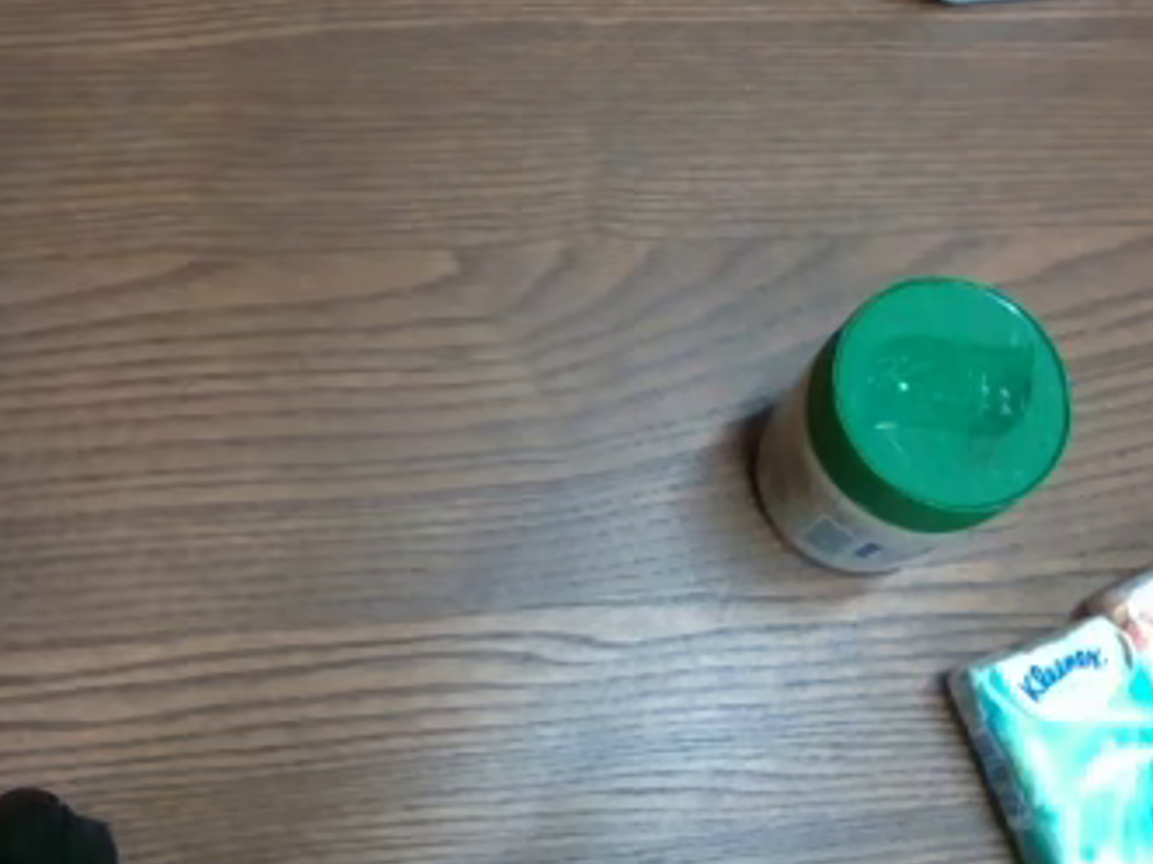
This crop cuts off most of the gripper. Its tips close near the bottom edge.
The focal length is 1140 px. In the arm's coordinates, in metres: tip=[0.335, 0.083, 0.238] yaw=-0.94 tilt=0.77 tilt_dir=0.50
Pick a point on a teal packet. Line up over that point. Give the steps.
Teal packet: pixel (1064, 712)
Spot straight below the gripper: (520, 829)
Error right in the picture ≈ 0.155 m
Error up in the picture ≈ 0.034 m
Picture right, in the arm's axes = (cos(yaw), sin(yaw)) = (cos(-0.94), sin(-0.94)) = (0.590, -0.808)
Picture up, in the arm's axes = (-sin(yaw), cos(yaw)) = (0.808, 0.590)
Move = error right × picture right + error up × picture up = 0.155 × (0.590, -0.808) + 0.034 × (0.808, 0.590) = (0.119, -0.105) m
Goal = tip + move = (0.335, 0.083) + (0.119, -0.105) = (0.454, -0.022) m
Distance to move = √(0.119² + (-0.105)²) = 0.159 m
Lined up before the move (within 0.02 m)? 0.159 ≥ 0.02, so no
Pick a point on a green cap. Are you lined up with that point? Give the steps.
Green cap: pixel (938, 374)
Spot straight below the gripper: (520, 829)
Error right in the picture ≈ 0.100 m
Error up in the picture ≈ 0.114 m
Picture right, in the arm's axes = (cos(yaw), sin(yaw)) = (cos(-0.94), sin(-0.94)) = (0.590, -0.808)
Picture up, in the arm's axes = (-sin(yaw), cos(yaw)) = (0.808, 0.590)
Move = error right × picture right + error up × picture up = 0.100 × (0.590, -0.808) + 0.114 × (0.808, 0.590) = (0.151, -0.014) m
Goal = tip + move = (0.335, 0.083) + (0.151, -0.014) = (0.486, 0.069) m
Distance to move = √(0.151² + (-0.014)²) = 0.152 m
Lined up (within 0.02 m)? 0.152 ≥ 0.02, so no
